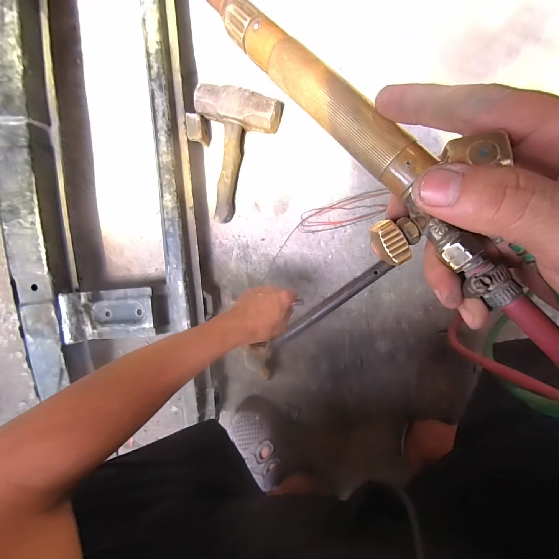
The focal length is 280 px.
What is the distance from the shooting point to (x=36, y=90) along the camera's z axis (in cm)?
53.7

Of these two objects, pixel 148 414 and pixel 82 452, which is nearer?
pixel 82 452

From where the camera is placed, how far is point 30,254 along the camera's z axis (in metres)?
0.517

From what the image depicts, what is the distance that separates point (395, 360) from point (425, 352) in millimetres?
58

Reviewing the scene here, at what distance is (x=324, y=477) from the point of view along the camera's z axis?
1.850 feet

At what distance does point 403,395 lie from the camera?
1.839 feet

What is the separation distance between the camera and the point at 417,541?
200mm

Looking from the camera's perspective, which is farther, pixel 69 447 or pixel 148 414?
pixel 148 414

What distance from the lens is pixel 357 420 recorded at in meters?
0.588

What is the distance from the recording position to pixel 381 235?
144 millimetres

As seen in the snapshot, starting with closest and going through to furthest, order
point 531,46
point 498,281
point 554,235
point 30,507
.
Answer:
point 554,235 < point 498,281 < point 30,507 < point 531,46

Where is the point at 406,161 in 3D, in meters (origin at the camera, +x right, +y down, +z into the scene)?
(0.065, -0.060, 0.144)

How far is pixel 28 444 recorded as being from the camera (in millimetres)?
201

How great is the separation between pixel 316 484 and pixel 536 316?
1.888 feet

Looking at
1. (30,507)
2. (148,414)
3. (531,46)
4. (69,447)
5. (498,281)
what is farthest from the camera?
(531,46)

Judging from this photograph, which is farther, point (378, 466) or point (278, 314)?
point (378, 466)

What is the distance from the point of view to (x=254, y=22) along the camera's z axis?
0.178 meters

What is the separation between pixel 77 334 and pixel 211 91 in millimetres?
526

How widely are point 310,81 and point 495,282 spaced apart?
14.7cm

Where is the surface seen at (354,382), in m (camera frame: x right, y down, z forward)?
(0.155, 0.214, 0.589)

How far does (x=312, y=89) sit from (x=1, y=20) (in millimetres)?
728

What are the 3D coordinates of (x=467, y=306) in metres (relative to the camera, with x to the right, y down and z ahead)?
(0.095, 0.014, 0.144)

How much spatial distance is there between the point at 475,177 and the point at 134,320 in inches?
22.66
